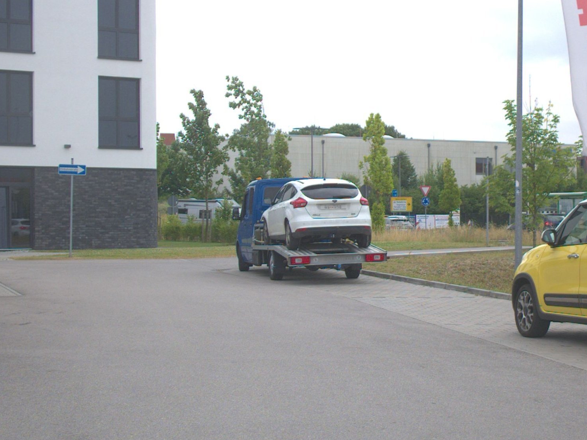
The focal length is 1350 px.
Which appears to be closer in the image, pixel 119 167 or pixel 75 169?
pixel 75 169

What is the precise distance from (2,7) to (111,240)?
29.1 ft

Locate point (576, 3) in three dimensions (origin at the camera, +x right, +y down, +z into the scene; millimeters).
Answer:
(6321, -4808, 30150)

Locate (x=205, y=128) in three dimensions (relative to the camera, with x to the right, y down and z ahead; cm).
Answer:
(-382, -392, 5881)

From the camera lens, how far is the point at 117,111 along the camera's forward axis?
49063 mm

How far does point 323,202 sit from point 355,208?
0.67 metres

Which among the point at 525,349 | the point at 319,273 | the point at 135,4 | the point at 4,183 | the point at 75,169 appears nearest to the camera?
the point at 525,349

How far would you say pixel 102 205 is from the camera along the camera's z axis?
1895 inches

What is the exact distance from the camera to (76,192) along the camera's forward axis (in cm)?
4746

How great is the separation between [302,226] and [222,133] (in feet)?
103

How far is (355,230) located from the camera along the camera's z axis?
2775 centimetres

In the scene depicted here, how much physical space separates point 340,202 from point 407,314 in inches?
338

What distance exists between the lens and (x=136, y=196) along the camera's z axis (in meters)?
48.8

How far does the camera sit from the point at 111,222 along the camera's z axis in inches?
1901

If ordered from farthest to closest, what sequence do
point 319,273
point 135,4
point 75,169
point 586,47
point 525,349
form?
point 135,4 → point 75,169 → point 586,47 → point 319,273 → point 525,349

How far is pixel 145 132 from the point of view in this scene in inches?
1947

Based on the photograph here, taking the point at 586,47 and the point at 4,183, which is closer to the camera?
the point at 586,47

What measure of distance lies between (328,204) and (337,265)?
1270 millimetres

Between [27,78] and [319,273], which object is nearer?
[319,273]

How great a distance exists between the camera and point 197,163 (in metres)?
58.5

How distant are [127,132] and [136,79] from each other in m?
1.94

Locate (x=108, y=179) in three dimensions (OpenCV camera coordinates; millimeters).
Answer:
(-6565, -1408, 48202)

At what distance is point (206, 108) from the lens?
59573 mm
